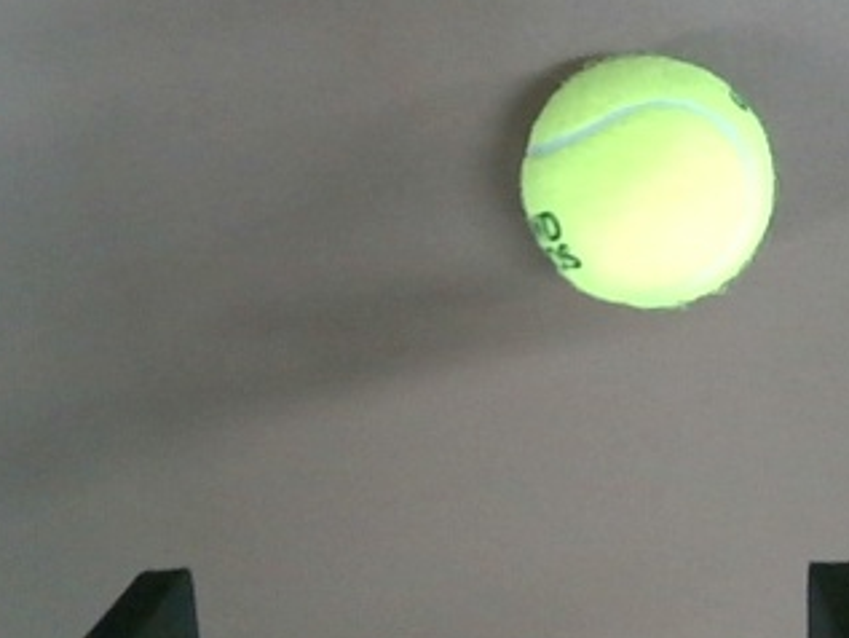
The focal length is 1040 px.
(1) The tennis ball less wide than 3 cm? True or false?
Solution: False
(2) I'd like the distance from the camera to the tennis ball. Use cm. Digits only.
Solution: 25.5
